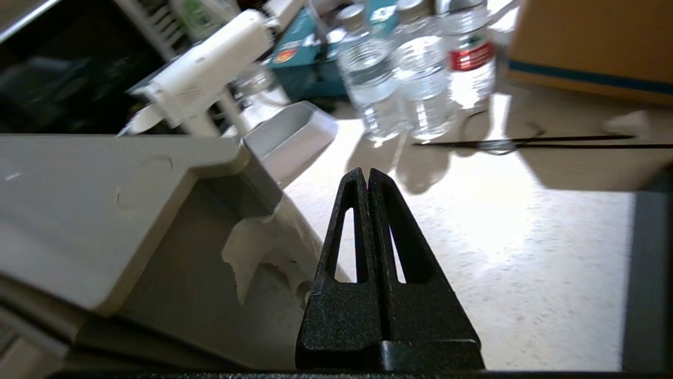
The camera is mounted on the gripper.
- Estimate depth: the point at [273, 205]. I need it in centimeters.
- approximately 11.2 cm
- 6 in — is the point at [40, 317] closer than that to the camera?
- yes
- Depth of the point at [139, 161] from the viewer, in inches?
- approximately 4.3 in
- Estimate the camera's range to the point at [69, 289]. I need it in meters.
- approximately 0.082 m
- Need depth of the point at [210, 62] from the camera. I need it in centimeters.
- approximately 53.7 cm
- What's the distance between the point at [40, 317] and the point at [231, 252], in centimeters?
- approximately 5.1 cm
